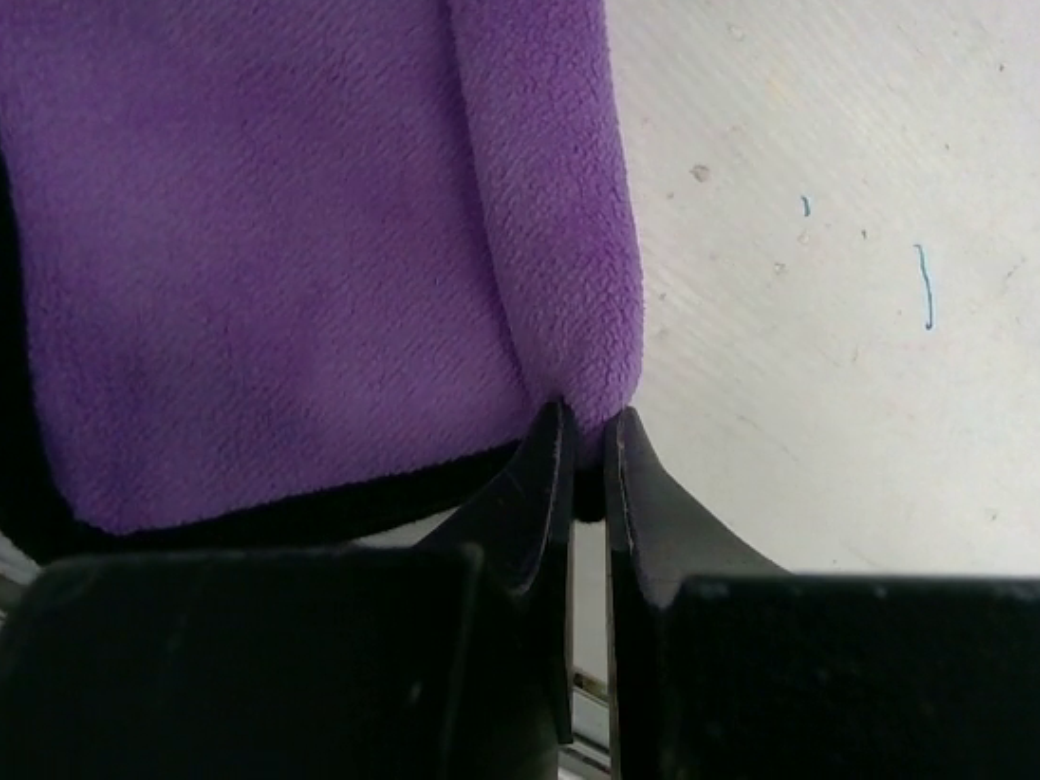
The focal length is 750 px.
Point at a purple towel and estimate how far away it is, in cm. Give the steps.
Pixel: (306, 116)
Endpoints: (14, 206), (616, 125)
Apparent size = sqrt((616 - 14)**2 + (206 - 125)**2) = 607 px
True size ~ 11.4 cm
Depth = focal length * true size / apparent size = 750 * 11.4 / 607 = 14.1 cm
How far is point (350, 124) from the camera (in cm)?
15.0
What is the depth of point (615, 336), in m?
0.141
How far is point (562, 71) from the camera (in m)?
0.142
